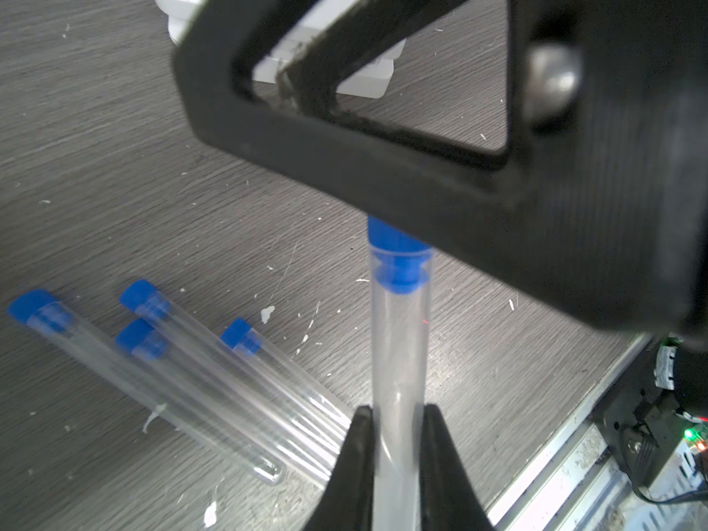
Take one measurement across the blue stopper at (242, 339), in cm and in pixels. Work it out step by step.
Actual span ≈ 2.2 cm
Edge pixels: (228, 326), (255, 352)
Apparent span = √((255 - 228)² + (352 - 326)²) = 37 px
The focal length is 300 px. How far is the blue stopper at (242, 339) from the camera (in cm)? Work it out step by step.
Distance = focal length · actual span / apparent span = 300 · 2.2 / 37 = 17.8 cm
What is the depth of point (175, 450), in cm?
16.5
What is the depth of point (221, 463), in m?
0.170
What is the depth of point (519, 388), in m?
0.236
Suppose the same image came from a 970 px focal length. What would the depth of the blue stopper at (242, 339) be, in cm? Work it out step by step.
Distance = focal length · actual span / apparent span = 970 · 2.2 / 37 = 57.7 cm
